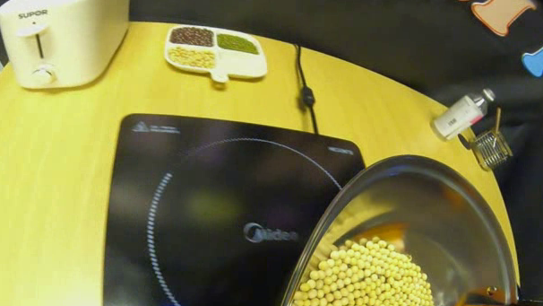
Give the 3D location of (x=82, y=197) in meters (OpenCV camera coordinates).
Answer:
(-0.139, 0.031, 0.178)

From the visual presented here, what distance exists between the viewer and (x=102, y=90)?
24.4 centimetres

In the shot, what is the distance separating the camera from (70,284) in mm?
137

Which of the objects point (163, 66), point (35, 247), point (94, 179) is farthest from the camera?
point (163, 66)

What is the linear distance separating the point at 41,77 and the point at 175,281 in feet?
0.799

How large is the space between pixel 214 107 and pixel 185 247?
6.42 inches

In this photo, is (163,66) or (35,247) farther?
(163,66)

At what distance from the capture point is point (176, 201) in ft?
0.618

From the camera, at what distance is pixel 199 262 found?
0.551 ft

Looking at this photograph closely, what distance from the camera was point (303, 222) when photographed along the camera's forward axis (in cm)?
21.7

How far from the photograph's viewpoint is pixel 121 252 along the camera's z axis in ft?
0.502

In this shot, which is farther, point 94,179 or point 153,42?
point 153,42

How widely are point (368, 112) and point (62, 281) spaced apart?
41.3 cm

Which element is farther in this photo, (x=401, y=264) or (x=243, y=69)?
(x=243, y=69)

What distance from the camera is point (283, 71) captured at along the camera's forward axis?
36.6 cm

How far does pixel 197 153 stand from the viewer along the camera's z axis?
8.65 inches

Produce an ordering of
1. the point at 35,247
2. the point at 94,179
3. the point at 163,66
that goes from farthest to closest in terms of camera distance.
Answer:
the point at 163,66, the point at 94,179, the point at 35,247

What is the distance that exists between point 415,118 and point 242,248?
16.64 inches

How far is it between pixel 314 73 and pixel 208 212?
28.8cm

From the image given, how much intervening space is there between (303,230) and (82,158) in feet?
0.620

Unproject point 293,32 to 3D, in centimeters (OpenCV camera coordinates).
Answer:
(4.6, -22.9, 44.0)

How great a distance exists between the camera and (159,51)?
1.008 ft

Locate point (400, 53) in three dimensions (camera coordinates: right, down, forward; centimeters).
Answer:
(25.2, -23.1, 48.3)
